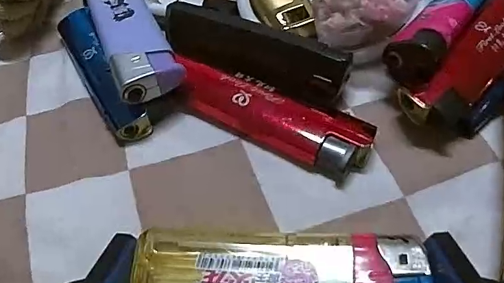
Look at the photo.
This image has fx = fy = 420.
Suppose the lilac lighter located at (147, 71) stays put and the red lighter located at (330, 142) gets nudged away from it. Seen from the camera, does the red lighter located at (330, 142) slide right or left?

right

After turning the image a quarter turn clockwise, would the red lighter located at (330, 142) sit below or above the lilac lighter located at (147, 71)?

below

